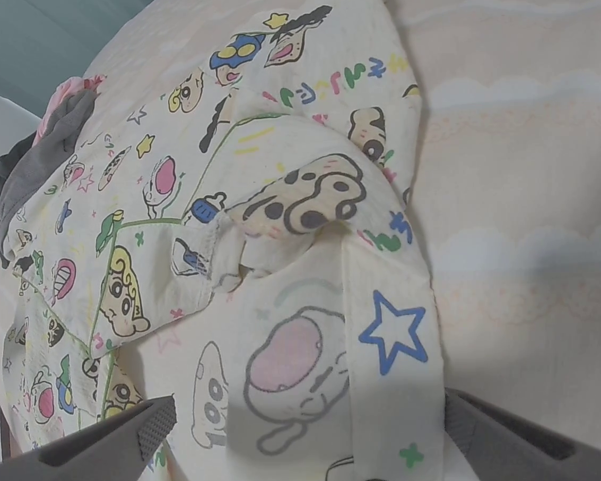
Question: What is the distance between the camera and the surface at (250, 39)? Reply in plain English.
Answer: The depth of the surface at (250, 39) is 19.6 cm.

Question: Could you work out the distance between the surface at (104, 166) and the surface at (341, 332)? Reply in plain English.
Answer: distance from the surface at (104, 166) to the surface at (341, 332) is roughly 29.2 cm

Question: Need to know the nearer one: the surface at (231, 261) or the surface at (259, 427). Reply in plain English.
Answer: The surface at (231, 261) and the surface at (259, 427) differ in depth, and the closer of them is the surface at (259, 427).

